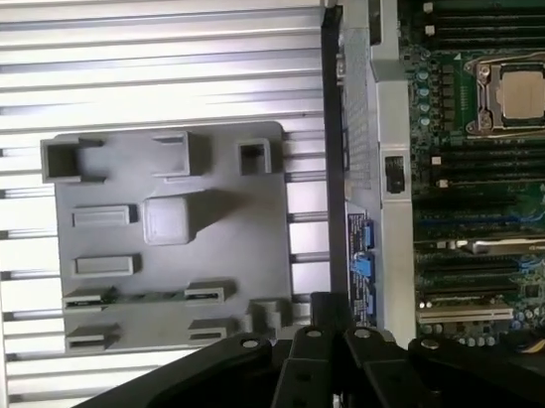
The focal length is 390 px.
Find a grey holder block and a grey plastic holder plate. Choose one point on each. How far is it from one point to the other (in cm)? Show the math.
Grey holder block: at (61, 154), depth ~ 34.8 cm
Grey plastic holder plate: at (129, 288), depth ~ 36.9 cm
Gap in the image plane ~ 13.7 cm
Depth gap = 36.9 - 34.8 = 2.1 cm
Straight-line distance = sqrt(gap in the image plane**2 + depth gap**2) = sqrt(13.7**2 + 2.1**2) = 13.9 cm
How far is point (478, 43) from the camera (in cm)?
35.8
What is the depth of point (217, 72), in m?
0.376
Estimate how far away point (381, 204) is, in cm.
21.0
